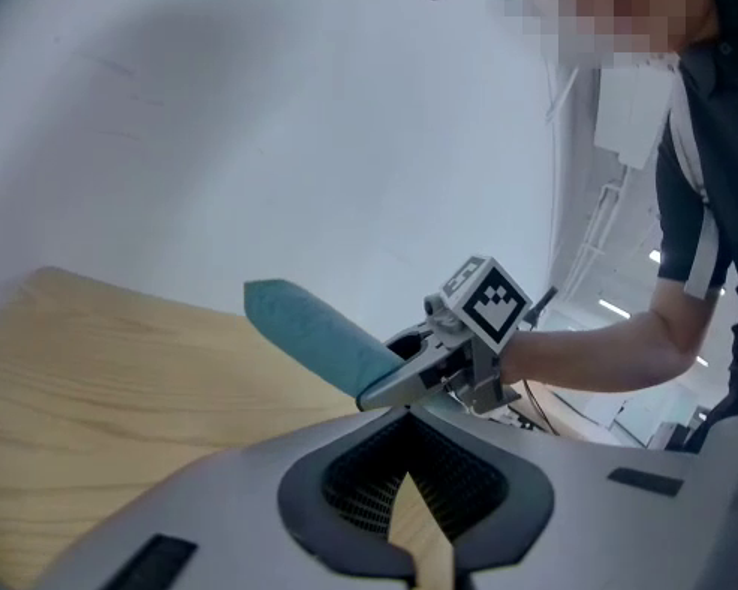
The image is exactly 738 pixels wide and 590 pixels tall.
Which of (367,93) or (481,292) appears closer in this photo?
(481,292)

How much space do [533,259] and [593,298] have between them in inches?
159.83

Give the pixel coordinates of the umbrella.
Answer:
[318, 331]

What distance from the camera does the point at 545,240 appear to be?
5.764 ft

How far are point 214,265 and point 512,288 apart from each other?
397mm

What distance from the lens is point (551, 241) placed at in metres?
2.017

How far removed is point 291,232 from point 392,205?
229mm

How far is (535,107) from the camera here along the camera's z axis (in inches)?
25.92

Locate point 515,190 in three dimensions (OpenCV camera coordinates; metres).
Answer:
(0.660, -0.486, 0.847)

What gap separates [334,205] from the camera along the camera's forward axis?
40.3cm

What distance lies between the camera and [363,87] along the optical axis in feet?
1.032

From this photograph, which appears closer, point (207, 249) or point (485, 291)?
point (485, 291)

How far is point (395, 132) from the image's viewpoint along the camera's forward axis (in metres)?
0.396

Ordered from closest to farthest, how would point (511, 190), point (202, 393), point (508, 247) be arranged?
point (202, 393) < point (511, 190) < point (508, 247)

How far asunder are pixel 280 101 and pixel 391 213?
11.99 inches

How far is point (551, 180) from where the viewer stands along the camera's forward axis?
46.35 inches

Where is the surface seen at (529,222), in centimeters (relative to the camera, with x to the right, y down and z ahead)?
(99.4, -46.5, 116.7)

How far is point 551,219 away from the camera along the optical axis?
161.7 centimetres
